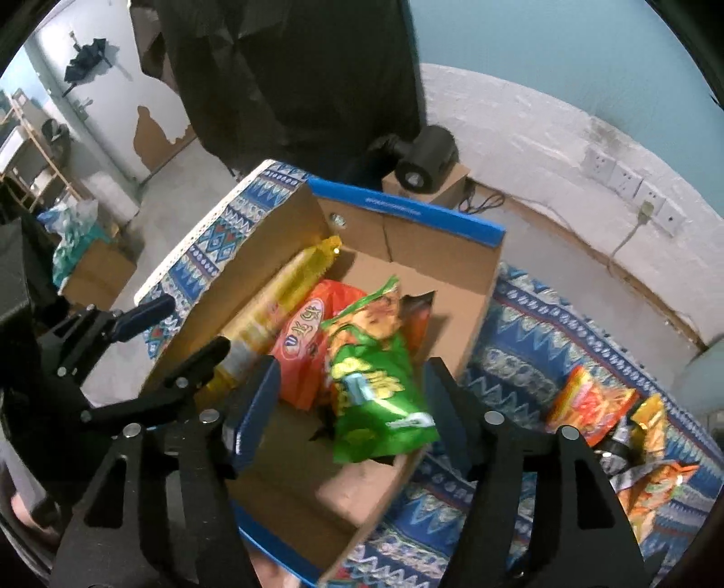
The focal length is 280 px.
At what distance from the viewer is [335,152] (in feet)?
2.029

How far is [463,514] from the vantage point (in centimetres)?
18.3

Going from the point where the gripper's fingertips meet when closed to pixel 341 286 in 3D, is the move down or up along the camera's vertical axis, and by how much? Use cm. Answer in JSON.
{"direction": "up", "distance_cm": 4.4}

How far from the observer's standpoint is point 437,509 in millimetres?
188

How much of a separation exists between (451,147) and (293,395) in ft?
2.655

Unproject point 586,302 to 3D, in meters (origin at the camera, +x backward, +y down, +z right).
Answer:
(-0.578, 0.028, 0.661)

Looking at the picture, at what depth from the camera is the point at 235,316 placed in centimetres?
27.5

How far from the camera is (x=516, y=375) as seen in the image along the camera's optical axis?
0.231 m

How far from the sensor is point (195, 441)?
0.061 m

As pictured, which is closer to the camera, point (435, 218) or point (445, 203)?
point (435, 218)

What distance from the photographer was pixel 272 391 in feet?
0.326

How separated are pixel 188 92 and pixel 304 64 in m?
0.276

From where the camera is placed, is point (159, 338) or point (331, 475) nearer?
point (331, 475)

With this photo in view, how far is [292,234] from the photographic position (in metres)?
0.317

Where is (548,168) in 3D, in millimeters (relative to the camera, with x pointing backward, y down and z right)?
(-570, -342, 542)

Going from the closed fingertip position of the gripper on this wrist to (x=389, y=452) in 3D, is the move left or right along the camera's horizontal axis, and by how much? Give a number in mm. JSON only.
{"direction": "right", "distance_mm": 22}

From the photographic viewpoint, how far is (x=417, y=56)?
561 millimetres

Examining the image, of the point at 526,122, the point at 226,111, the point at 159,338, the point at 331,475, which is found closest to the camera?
the point at 331,475

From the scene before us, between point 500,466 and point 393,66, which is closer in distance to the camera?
point 500,466

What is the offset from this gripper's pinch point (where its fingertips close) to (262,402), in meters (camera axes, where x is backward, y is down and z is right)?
(0.040, 0.002, -0.032)

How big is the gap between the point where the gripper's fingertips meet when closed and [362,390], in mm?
35

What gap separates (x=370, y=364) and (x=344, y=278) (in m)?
0.194

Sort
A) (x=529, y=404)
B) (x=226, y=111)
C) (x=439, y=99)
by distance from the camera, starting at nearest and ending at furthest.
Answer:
(x=529, y=404) < (x=226, y=111) < (x=439, y=99)

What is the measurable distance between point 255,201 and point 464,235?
0.363m

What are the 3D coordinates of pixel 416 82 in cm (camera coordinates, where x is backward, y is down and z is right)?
(-63.9, -62.1, 19.5)

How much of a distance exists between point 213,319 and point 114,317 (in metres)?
0.121

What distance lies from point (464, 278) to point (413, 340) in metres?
0.096
